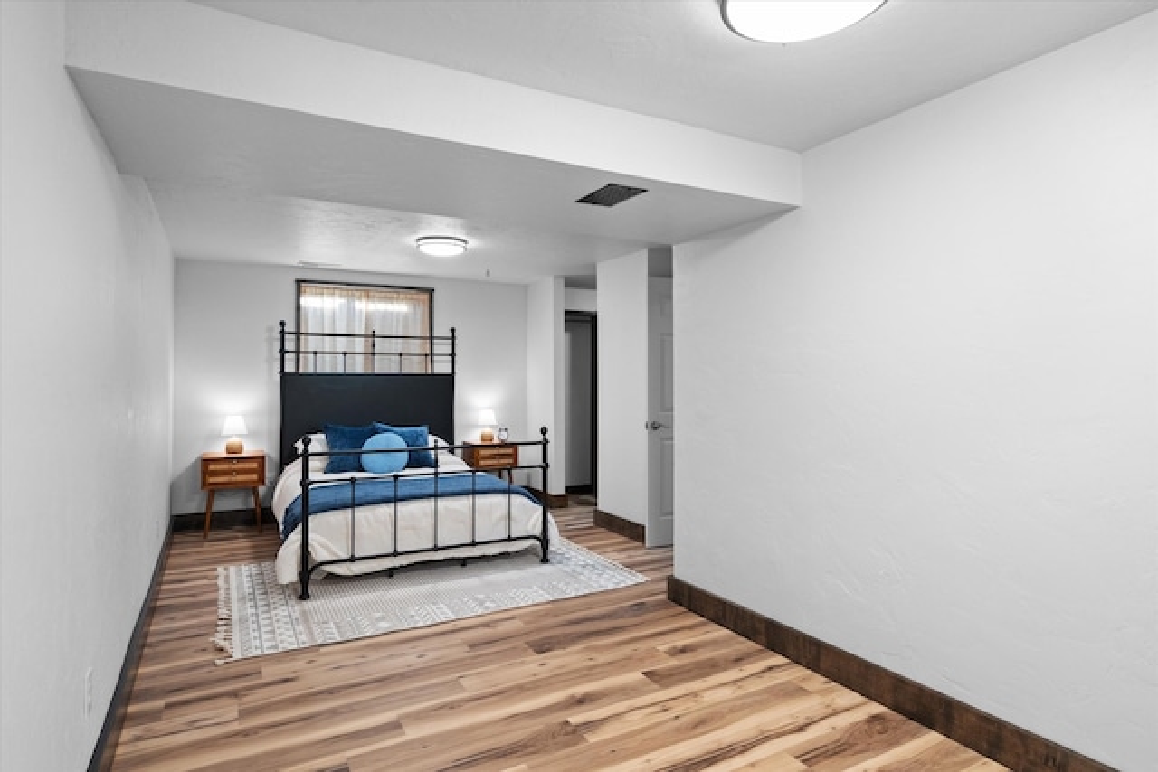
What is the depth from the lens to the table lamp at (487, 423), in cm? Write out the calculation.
Edge pixels: (487, 407), (489, 443)
True span across the line of sight ≈ 38.1 cm
Span in pixels = √((489 − 487)² + (443 − 407)²) = 36 px
Focal length ≈ 660 px
Distance = focal length × true span ÷ span in pixels = 660 × 38.1 ÷ 36 = 698.5 cm
